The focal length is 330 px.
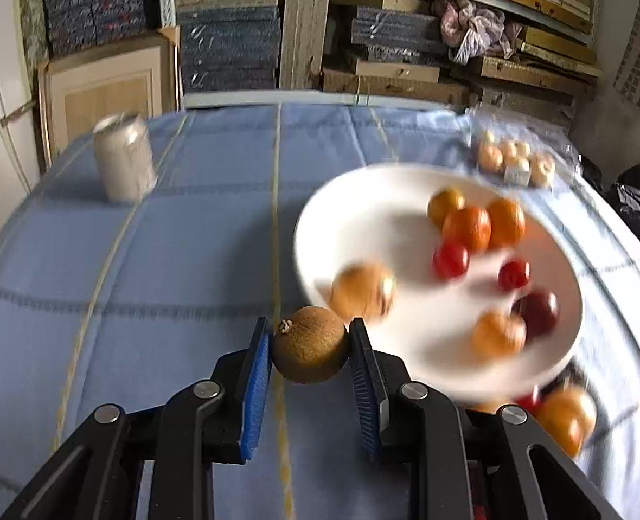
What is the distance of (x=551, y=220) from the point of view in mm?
355

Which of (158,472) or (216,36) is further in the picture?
(216,36)

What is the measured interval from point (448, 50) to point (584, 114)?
845mm

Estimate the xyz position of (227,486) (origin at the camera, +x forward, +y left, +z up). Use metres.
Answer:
(0.156, 0.052, -0.133)

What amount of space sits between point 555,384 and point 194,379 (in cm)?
25.6

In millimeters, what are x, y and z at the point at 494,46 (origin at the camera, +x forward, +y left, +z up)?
(979, -694, 822)

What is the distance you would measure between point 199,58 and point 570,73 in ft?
5.267

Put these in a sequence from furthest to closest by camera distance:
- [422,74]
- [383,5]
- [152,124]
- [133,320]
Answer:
[422,74]
[383,5]
[152,124]
[133,320]

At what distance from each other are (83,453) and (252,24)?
1.313 metres

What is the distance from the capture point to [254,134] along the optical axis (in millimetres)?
454

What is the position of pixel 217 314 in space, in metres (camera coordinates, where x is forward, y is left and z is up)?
(0.240, 0.076, -0.041)

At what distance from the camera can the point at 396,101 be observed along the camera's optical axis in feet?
3.955

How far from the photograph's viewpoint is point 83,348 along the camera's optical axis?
203mm

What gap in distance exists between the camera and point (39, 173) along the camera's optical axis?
1.064m

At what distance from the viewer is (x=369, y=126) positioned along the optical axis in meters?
0.484

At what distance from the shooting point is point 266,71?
112.5 centimetres

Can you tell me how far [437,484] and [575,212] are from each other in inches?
18.96

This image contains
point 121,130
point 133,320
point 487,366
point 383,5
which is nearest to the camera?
point 487,366

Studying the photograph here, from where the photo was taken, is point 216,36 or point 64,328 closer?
point 64,328

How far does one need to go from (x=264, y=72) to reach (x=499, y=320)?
1.244 m

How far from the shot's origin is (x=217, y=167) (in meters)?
0.385

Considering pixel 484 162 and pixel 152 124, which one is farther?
pixel 152 124

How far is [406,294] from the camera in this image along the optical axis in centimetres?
25.8
